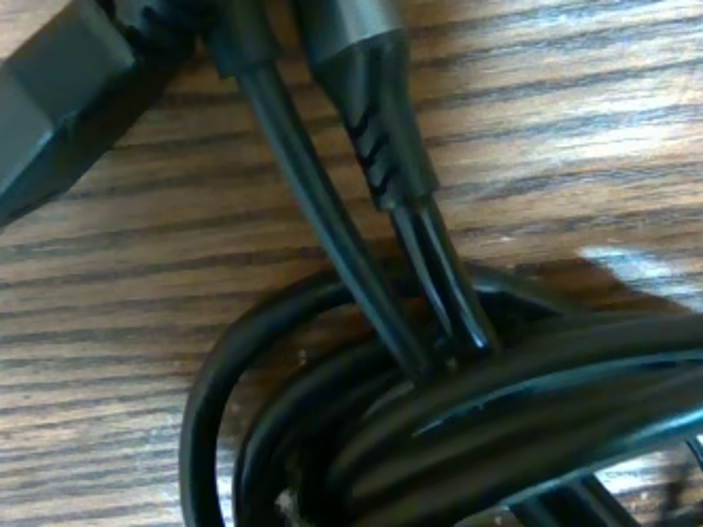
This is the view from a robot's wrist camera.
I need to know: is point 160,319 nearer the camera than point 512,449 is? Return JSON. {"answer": false}
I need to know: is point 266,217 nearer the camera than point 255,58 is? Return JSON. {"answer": false}
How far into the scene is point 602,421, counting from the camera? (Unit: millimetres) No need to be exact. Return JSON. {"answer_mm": 65}
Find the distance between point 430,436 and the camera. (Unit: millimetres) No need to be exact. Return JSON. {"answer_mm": 74}
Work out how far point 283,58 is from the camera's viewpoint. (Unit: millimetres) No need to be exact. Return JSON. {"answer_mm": 77}
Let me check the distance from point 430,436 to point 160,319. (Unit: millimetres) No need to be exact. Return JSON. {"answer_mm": 40}
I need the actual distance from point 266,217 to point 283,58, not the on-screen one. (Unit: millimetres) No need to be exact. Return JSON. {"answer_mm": 20}
